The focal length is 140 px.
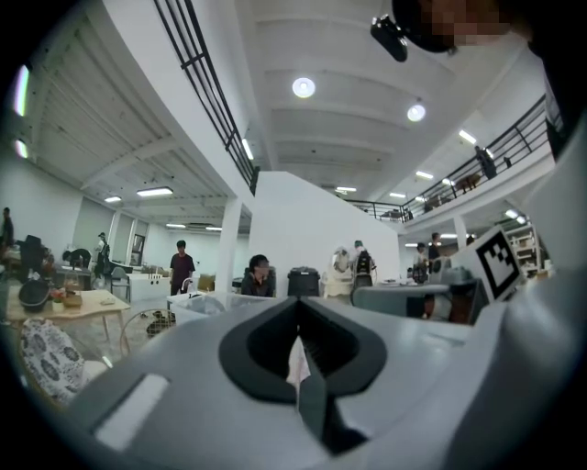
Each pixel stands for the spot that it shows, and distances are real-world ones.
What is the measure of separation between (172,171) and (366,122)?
619.9 centimetres

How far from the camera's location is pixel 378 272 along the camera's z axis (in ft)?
10.554

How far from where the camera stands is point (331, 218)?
138.79 inches

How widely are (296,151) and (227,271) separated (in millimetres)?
5880

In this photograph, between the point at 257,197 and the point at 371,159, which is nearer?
the point at 257,197

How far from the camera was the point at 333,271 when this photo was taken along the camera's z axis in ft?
10.358

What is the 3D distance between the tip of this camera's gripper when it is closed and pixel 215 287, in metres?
2.668

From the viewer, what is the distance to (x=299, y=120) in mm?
4416

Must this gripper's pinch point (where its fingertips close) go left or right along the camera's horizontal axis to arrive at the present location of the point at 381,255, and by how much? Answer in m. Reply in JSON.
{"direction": "right", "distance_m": 2.310}

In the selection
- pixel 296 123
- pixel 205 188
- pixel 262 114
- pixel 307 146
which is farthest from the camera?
pixel 307 146

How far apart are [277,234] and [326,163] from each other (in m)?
5.160

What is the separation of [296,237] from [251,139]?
4959 mm

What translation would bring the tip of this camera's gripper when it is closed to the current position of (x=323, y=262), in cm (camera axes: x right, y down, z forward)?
(68.2, 75.8, 313.6)

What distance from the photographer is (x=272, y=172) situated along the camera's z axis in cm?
385.1

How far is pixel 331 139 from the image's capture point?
16.889 feet

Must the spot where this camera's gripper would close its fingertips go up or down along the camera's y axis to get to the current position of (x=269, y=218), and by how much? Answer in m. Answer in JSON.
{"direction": "up", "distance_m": 0.325}

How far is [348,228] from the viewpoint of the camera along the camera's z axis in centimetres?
347.9

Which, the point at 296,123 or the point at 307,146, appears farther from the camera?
the point at 307,146

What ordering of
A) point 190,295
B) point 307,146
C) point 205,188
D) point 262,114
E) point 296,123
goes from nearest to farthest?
point 190,295
point 205,188
point 262,114
point 296,123
point 307,146

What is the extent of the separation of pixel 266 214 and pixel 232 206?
107.4 cm

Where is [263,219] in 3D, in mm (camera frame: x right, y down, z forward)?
(-795, -248, 3461)

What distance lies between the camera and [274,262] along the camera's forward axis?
320.1cm

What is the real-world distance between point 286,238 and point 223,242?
4.899 feet

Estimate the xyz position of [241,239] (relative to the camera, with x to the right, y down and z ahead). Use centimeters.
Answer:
(-237.2, 42.9, 591.3)

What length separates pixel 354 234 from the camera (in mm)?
3447

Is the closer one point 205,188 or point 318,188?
point 205,188

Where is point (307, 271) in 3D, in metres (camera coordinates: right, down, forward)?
(0.231, 0.748, 2.401)
